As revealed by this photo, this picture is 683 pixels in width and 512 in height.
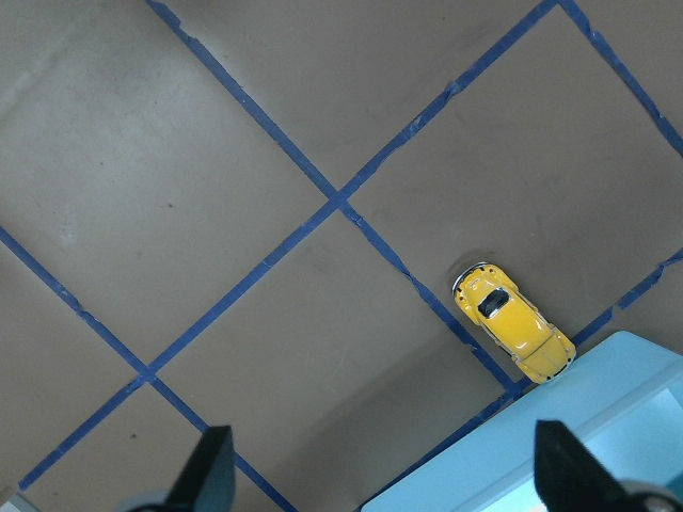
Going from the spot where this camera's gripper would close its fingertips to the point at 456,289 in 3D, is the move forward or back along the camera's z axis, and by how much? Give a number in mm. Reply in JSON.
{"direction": "forward", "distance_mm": 266}

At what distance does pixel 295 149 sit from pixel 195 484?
13.13 inches

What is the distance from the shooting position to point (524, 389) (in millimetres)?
453

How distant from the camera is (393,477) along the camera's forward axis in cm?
47.3

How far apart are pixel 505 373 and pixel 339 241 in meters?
0.193

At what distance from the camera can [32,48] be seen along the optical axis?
0.406 metres

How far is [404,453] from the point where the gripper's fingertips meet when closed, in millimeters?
337

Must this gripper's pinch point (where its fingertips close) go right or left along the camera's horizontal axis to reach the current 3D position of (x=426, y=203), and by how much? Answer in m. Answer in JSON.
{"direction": "right", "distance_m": 0.058}

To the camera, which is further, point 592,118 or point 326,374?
point 326,374

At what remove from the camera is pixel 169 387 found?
0.461 m

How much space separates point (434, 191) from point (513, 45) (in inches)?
5.11

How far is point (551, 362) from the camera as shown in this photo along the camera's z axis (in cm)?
41.6

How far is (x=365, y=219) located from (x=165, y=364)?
0.227 meters

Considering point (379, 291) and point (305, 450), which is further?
point (305, 450)

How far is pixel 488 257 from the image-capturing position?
0.430 metres

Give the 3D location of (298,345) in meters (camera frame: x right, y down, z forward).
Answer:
(-0.041, 0.081, 0.450)

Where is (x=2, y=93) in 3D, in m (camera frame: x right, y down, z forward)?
(-0.286, -0.137, 0.414)

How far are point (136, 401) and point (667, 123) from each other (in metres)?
0.524

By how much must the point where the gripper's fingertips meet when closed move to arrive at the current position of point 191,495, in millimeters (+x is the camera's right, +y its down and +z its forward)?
(-46, -4, -49)

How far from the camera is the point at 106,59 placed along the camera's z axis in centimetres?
40.6

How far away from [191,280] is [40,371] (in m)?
0.174

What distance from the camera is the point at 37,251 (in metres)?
0.440

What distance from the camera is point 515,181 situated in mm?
416

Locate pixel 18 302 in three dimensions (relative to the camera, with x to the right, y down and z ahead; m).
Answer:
(-0.296, 0.042, 0.450)

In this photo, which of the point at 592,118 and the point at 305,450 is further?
the point at 305,450
